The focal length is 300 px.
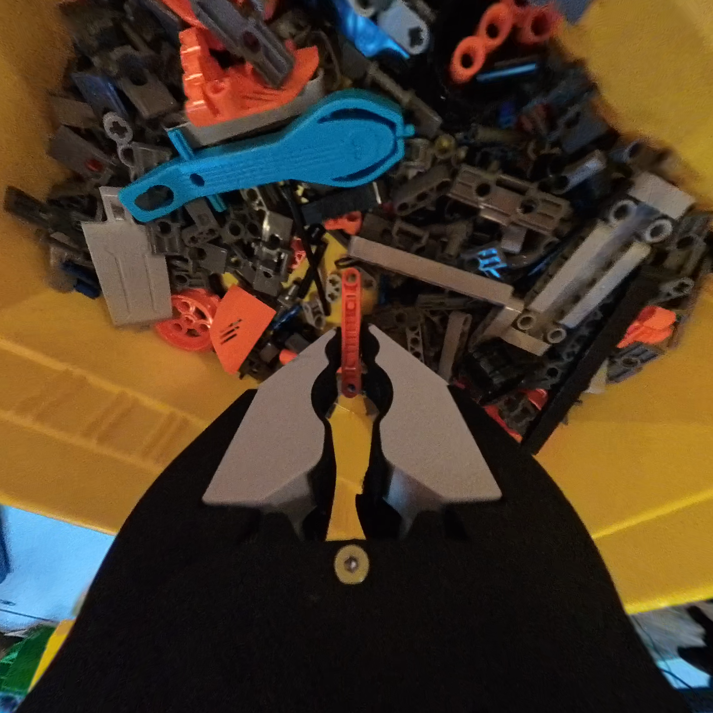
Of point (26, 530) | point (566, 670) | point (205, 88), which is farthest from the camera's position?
point (26, 530)

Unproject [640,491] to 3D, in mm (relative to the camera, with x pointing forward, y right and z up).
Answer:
(125, 118, -56)

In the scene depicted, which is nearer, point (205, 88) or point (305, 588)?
point (305, 588)

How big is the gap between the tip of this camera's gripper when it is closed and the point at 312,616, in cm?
12.0

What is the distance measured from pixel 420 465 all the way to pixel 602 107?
13.4cm

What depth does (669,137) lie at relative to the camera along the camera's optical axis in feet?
0.310

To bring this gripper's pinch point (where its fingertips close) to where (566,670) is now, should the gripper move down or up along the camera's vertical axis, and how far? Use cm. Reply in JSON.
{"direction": "down", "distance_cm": 5.5}

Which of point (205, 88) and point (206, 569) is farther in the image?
point (205, 88)

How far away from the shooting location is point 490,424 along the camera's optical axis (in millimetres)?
82

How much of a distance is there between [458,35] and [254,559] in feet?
0.447

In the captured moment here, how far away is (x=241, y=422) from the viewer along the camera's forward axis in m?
0.083

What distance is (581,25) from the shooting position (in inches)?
3.15

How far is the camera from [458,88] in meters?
0.088

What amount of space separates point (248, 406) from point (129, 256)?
0.086 m

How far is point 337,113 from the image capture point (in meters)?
0.093

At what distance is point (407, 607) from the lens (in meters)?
0.045

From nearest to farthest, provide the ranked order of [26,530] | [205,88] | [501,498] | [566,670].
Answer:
[566,670] < [501,498] < [205,88] < [26,530]

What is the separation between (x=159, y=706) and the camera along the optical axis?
0.037m

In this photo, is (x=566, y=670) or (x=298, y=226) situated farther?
(x=298, y=226)

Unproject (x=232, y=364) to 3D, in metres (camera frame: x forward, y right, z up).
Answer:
(0.147, -0.061, -0.004)

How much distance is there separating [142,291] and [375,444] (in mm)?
123

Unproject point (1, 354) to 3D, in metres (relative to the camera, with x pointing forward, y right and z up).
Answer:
(0.125, -0.149, 0.001)

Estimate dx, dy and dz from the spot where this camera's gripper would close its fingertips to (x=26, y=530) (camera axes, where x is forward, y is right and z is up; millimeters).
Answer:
(224, -414, -233)

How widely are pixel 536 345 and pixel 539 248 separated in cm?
4.3

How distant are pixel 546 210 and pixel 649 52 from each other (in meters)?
0.038

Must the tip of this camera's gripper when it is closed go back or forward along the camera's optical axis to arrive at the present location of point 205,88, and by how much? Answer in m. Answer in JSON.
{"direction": "back", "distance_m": 0.068}

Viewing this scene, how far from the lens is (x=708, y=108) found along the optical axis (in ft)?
0.255
